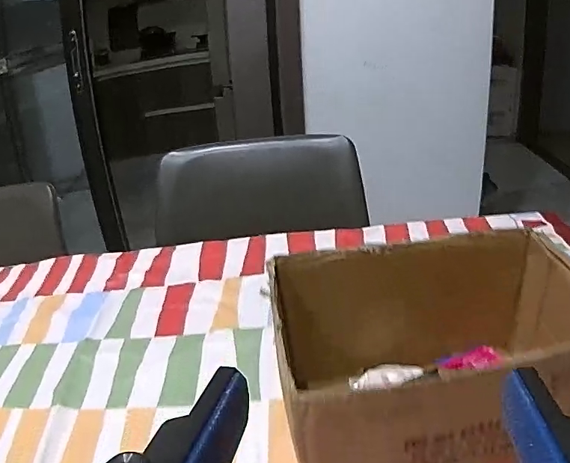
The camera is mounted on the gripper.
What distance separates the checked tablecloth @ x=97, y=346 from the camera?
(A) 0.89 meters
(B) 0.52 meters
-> B
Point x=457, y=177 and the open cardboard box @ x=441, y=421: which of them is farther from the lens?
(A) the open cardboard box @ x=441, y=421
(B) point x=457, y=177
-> B
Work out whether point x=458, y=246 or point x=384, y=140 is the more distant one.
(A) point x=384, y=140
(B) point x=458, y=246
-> A
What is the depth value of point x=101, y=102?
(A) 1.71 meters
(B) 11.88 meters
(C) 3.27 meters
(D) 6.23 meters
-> C
